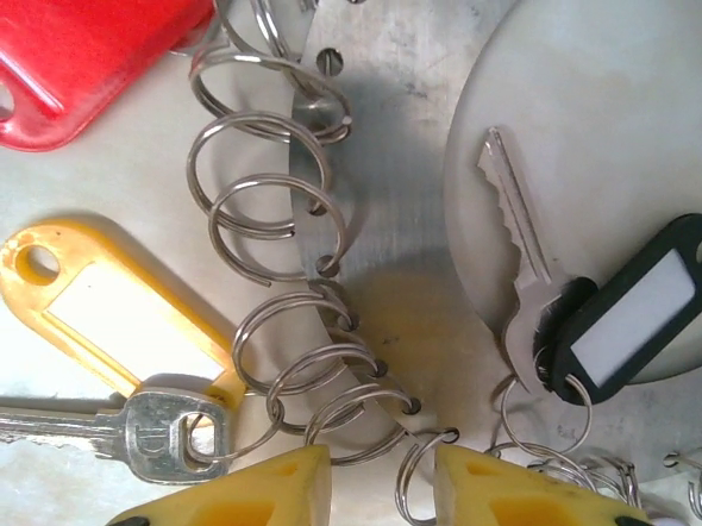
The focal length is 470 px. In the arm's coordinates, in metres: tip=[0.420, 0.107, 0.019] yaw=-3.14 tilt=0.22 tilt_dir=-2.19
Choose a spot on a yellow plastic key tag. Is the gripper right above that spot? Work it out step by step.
Yellow plastic key tag: pixel (99, 308)
Going straight down, the gripper lands at: (377, 438)
Offset right in the picture ≈ -0.051 m
Offset up in the picture ≈ 0.034 m
Picture right, in the arm's axes = (cos(yaw), sin(yaw)) = (cos(-3.14), sin(-3.14)) = (-1.000, -0.002)
Picture up, in the arm's axes = (-sin(yaw), cos(yaw)) = (0.002, -1.000)
Move = offset right × picture right + offset up × picture up = -0.051 × (-1.000, -0.002) + 0.034 × (0.002, -1.000) = (0.051, -0.034) m
New position = tip + move = (0.420, 0.107) + (0.051, -0.034) = (0.471, 0.073) m
Distance to move = √(0.051² + (-0.034)²) = 0.061 m
Lined up (within 0.02 m)? 0.061 ≥ 0.02, so no
